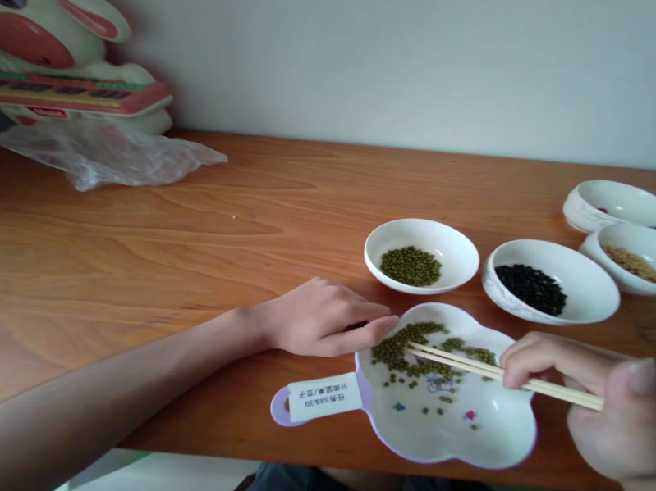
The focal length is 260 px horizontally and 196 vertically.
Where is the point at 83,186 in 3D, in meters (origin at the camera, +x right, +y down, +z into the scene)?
(-0.337, -0.108, 0.397)

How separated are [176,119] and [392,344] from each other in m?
0.649

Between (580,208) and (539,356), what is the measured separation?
31.1 cm

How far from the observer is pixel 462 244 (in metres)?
0.264

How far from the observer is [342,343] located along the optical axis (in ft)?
0.640

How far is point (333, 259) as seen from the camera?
1.036ft

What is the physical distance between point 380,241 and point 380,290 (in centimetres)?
7.6

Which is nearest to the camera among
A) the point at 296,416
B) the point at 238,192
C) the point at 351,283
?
the point at 296,416

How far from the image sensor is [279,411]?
0.571ft

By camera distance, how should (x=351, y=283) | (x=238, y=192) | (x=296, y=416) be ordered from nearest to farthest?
(x=296, y=416) → (x=351, y=283) → (x=238, y=192)

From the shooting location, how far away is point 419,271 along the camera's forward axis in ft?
0.938

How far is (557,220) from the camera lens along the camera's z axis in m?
0.367

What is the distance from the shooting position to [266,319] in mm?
218

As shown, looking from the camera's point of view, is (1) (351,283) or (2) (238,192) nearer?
(1) (351,283)

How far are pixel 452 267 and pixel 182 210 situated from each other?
369 millimetres

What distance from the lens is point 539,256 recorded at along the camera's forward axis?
268 millimetres

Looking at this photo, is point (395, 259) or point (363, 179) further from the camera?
point (363, 179)

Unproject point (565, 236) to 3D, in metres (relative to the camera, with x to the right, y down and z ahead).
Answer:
(0.355, -0.018, 0.346)

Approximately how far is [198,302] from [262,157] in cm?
34.4

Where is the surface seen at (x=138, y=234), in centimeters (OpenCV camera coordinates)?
(-23.6, -1.8, 34.9)

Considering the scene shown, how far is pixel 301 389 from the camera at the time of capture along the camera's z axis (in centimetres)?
18.3

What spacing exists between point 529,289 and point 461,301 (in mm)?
74
